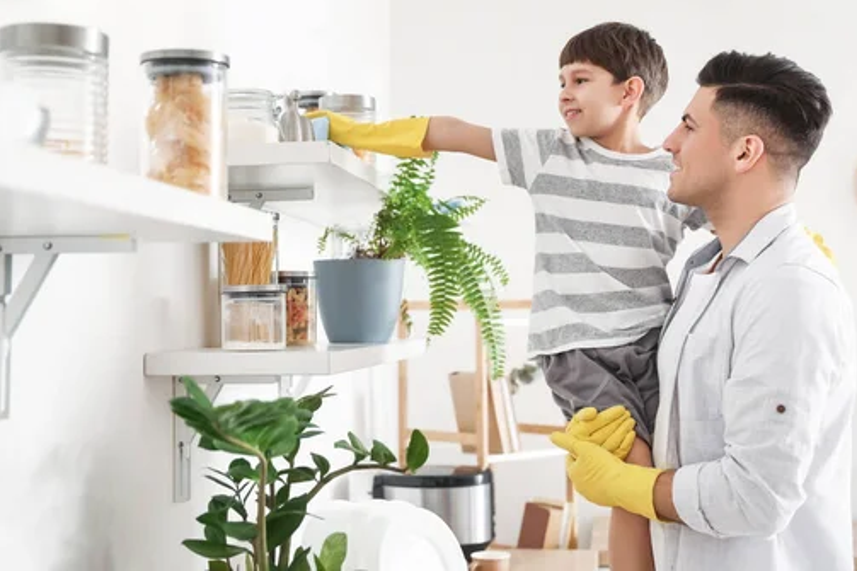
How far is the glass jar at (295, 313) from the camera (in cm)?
151.4
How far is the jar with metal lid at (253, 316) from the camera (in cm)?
135.5
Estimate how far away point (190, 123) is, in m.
1.012
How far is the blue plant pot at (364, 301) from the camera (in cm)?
167.5
